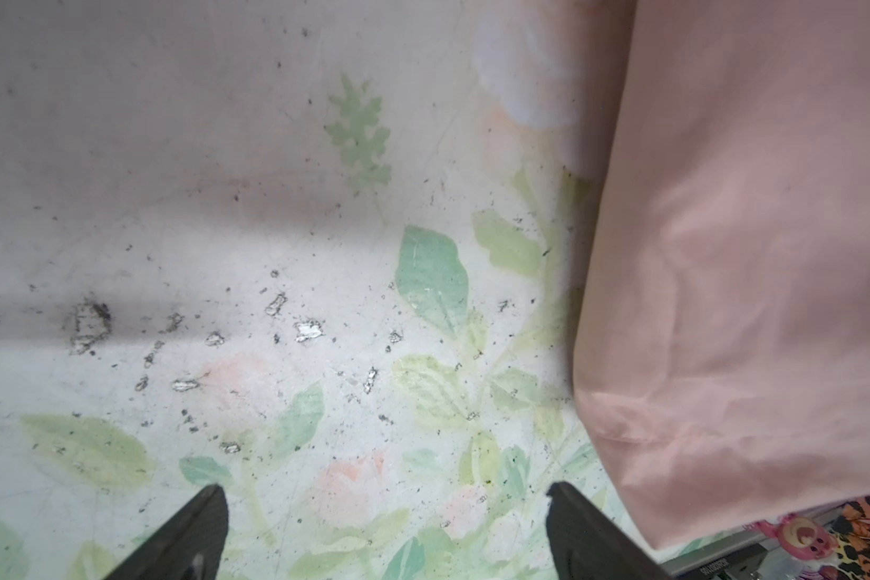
The distance from the fingertips to the pink cloth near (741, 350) is 15.5 cm.
